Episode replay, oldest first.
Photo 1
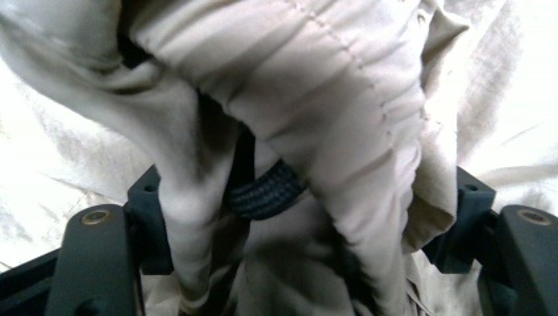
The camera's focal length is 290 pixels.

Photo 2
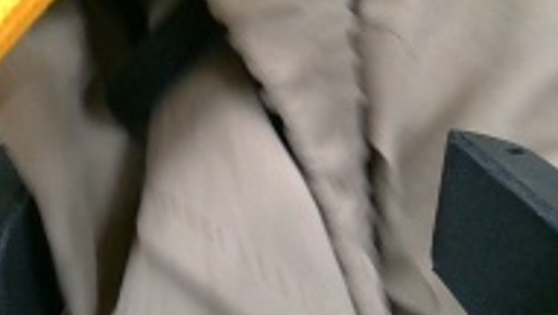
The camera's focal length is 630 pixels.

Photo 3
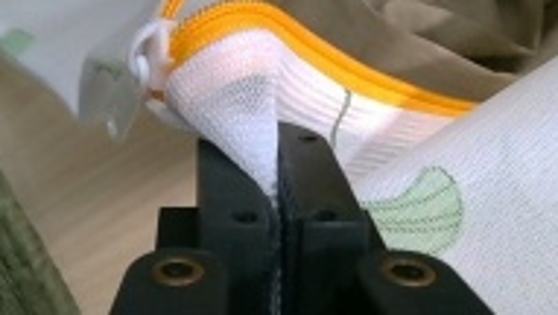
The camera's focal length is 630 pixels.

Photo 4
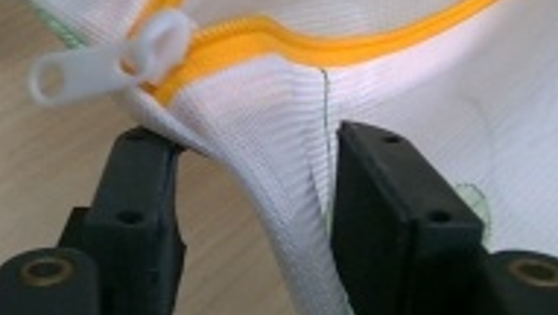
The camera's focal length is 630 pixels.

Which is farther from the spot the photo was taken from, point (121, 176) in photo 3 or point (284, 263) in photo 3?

Point (121, 176) in photo 3, by depth.

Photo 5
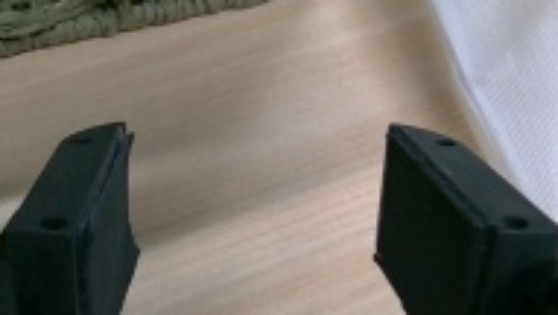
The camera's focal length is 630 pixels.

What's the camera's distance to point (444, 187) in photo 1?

Roughly 7.4 cm from the viewpoint.

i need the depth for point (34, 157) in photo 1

About 11.5 cm.

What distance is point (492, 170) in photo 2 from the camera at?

Looks like 9.3 cm.

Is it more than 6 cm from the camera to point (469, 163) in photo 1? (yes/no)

Yes

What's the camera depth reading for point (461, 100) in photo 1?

Maybe 12.4 cm.

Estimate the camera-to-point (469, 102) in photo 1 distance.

It's about 12.5 cm away.

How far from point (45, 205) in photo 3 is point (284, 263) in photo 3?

Best guess: 20.0 cm.

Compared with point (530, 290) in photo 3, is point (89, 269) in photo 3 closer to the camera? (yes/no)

No

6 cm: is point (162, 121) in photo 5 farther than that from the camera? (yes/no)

Yes

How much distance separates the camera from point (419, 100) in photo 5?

Close to 17.3 cm.

